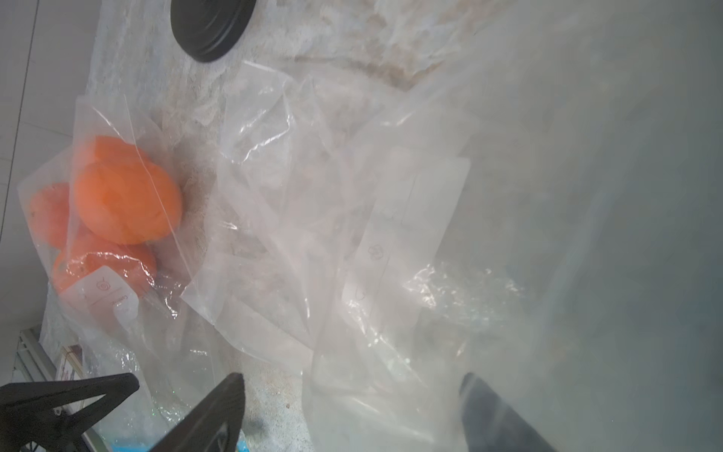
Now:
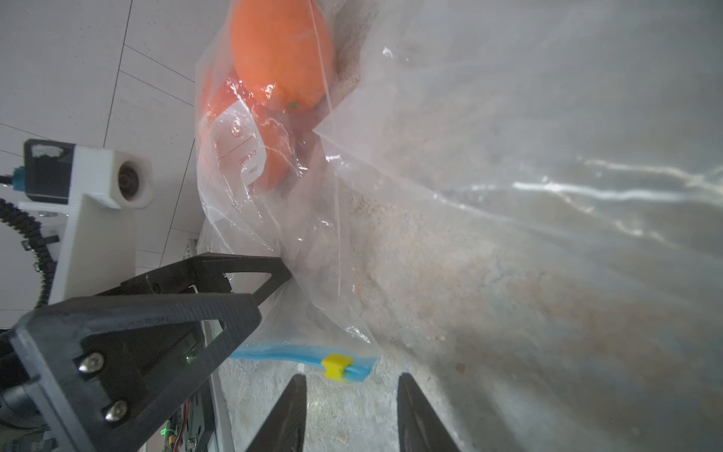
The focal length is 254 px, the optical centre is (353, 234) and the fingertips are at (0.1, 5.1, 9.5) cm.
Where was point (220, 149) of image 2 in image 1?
[88, 299]
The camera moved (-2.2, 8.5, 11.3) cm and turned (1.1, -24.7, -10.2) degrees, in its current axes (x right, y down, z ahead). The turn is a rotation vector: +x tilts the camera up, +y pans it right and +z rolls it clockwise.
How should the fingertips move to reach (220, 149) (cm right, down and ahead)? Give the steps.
In image 1: (88, 299)
Lens distortion: small, but non-square pixels can throw off triangulation
Depth by eye ≈ 19.7 cm
Right of the camera ≈ -10.4 cm
Down from the camera ≈ -6.2 cm
From the fingertips = (right, down, depth) - fingertips = (-10.4, -6.2, 19.7) - (0.1, 5.1, 9.5) = (-10.5, -11.3, 10.2) cm
Between the fingers? no
